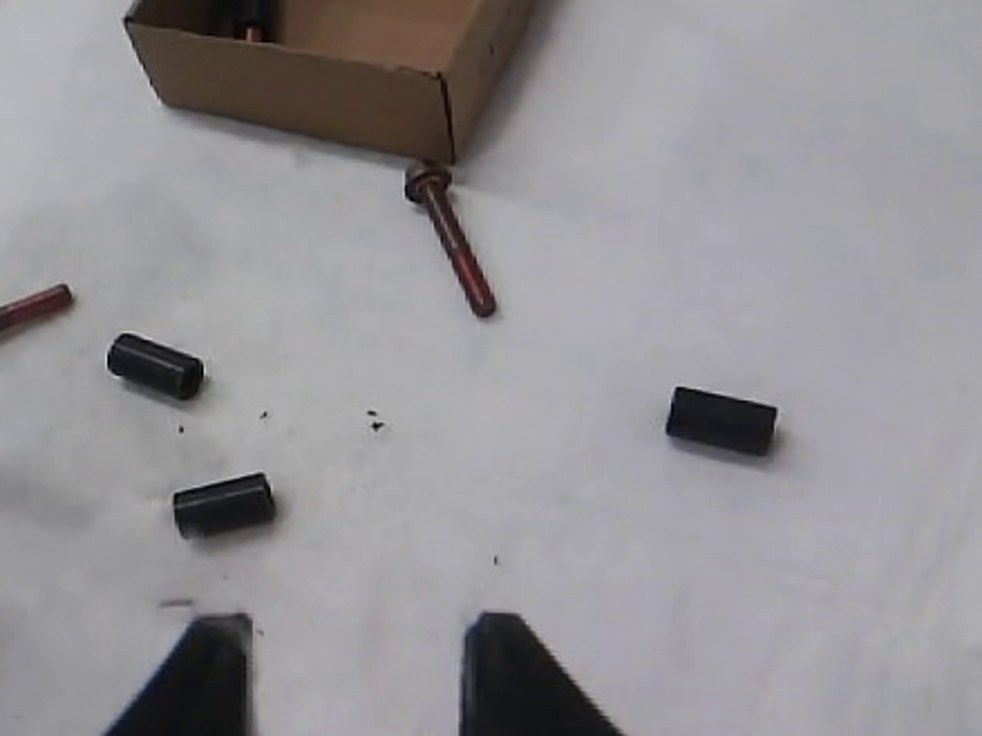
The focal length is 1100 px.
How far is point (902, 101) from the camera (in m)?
0.446
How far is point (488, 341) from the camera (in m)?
0.425
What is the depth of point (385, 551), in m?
0.390
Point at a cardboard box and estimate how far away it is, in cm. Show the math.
Location: (303, 92)
Edge pixels: (128, 36), (522, 36)
Span in the image = 522 - 128 = 394 px
Physical span ≈ 17.3 cm
Distance = focal length * physical span / span in the image = 1100 * 17.3 / 394 = 48.3 cm
